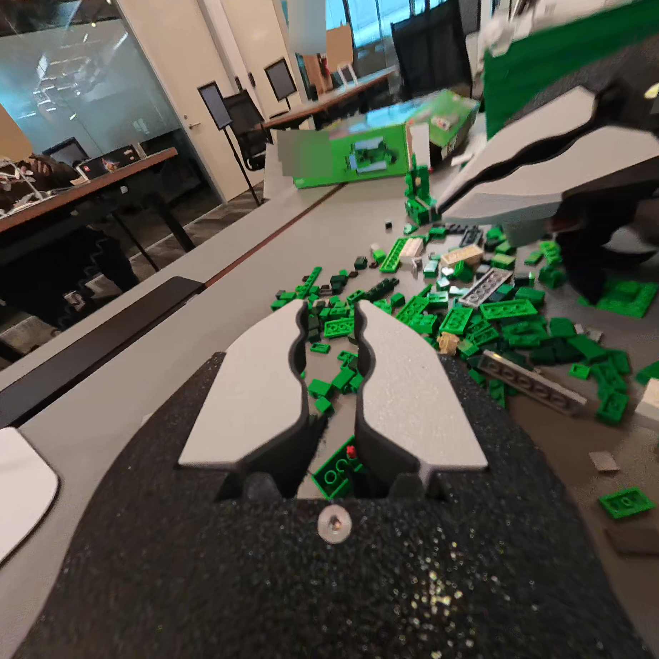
camera-to-box at 359,155 distance - 0.51 m
depth reading for the grey table at 229,241 - 0.51 m
point 408,335 vs point 148,83 nearer camera - point 408,335
range to point 9,580 - 0.17 m
